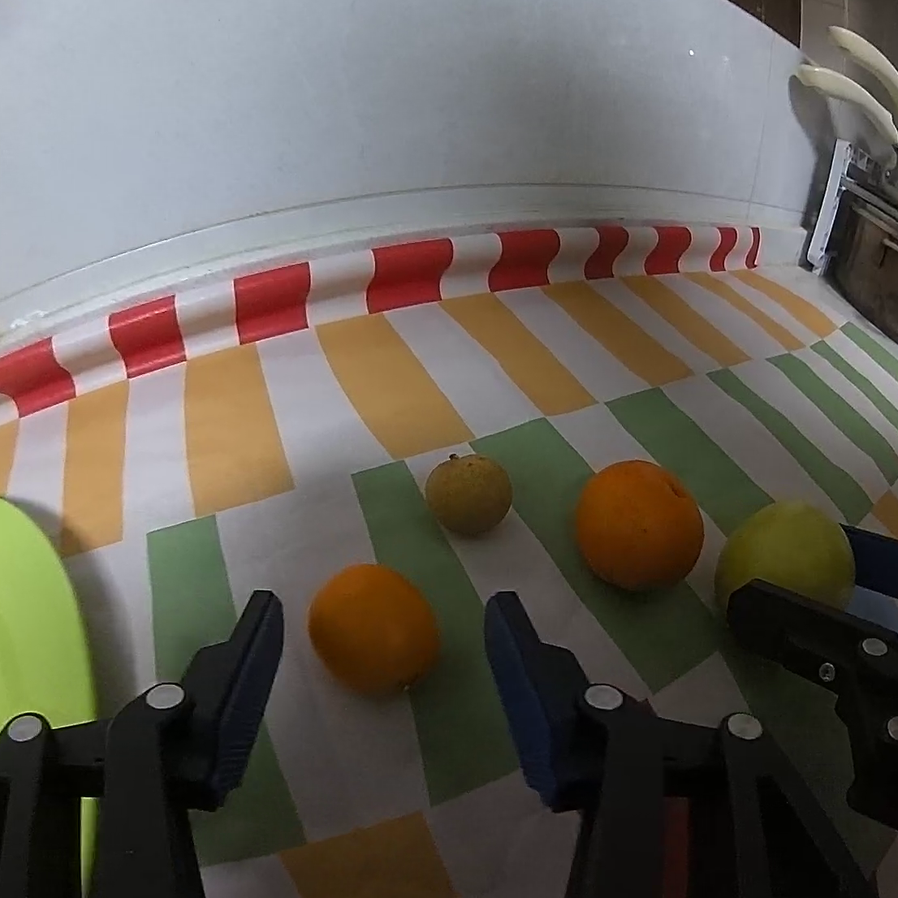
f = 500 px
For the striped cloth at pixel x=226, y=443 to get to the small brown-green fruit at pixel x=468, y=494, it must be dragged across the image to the right.
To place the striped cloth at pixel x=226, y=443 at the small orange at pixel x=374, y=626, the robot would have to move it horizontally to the right in the image.
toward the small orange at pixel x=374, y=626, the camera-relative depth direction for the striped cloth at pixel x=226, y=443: closer
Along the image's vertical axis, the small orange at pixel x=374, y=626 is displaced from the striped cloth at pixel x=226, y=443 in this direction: down.
